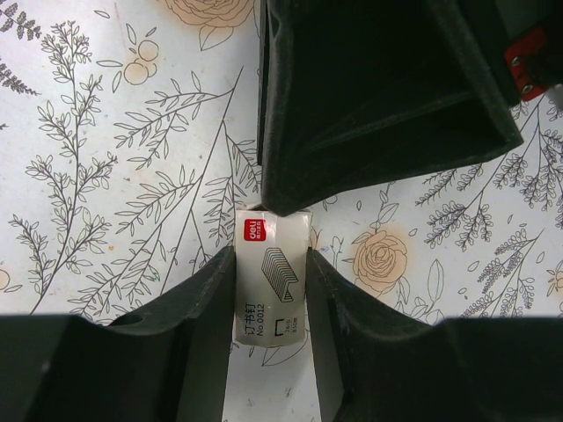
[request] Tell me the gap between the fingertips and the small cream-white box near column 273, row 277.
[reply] 1.6 centimeters
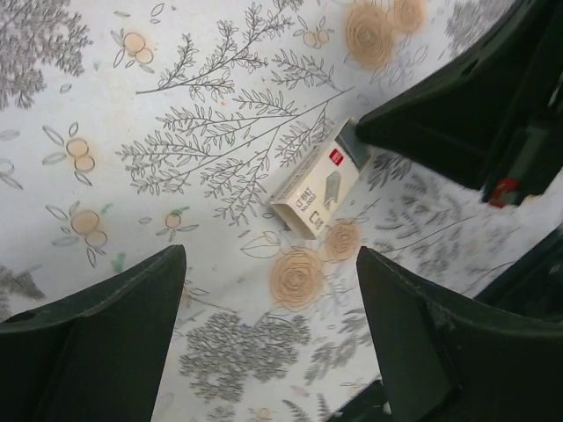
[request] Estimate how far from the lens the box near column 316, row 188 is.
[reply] 20.1 centimeters
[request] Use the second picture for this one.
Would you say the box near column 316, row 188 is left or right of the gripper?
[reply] Right
